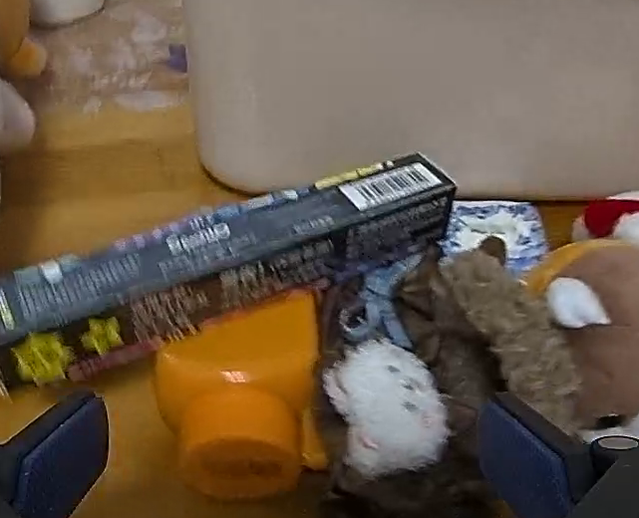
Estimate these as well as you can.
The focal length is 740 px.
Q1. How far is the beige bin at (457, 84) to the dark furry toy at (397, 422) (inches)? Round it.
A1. 6 in

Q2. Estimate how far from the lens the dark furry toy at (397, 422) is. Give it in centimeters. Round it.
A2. 20 cm

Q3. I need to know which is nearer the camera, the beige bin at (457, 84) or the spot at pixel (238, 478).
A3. the spot at pixel (238, 478)

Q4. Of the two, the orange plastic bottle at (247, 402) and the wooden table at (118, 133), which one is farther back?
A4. the wooden table

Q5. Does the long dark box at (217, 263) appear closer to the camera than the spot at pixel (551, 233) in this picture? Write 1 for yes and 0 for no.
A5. 1

